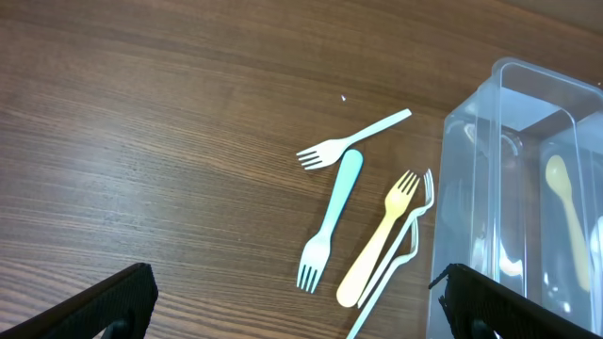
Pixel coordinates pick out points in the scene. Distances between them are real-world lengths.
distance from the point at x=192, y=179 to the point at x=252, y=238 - 8.5 cm
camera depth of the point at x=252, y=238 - 29.9 cm
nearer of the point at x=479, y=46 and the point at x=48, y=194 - the point at x=48, y=194
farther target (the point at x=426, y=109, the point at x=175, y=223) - the point at x=426, y=109
